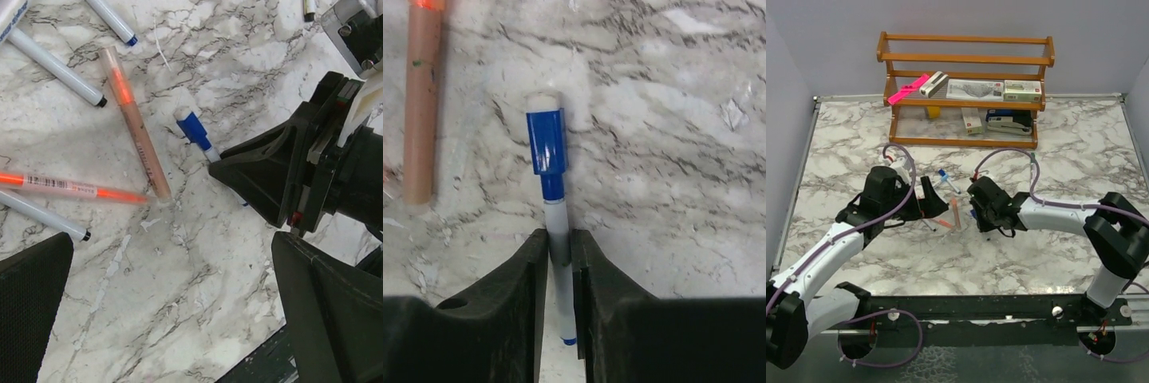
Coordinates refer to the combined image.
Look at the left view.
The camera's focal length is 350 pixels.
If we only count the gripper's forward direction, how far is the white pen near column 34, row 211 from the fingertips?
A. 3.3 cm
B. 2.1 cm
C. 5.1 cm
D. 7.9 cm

C

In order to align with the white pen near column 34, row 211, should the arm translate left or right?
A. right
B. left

B

